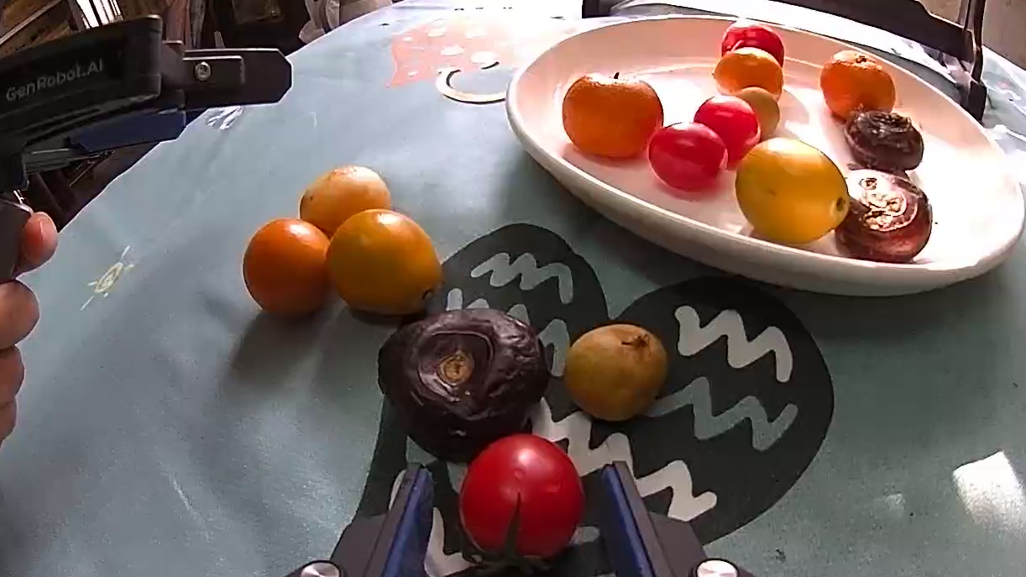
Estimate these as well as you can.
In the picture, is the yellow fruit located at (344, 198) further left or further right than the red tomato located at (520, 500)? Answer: Left.
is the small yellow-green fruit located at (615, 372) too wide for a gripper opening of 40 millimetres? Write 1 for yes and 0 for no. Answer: 0
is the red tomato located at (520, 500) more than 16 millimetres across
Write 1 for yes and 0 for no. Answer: 1
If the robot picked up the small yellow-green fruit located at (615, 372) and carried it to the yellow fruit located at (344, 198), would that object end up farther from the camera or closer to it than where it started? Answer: Farther.
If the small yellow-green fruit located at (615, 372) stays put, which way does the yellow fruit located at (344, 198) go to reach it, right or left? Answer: Right.
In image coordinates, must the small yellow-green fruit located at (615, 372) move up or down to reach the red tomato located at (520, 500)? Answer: Down.
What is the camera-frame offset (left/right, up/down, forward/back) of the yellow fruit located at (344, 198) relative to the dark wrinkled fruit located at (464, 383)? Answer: Left: 55 millimetres; up: 69 millimetres; forward: 54 millimetres.
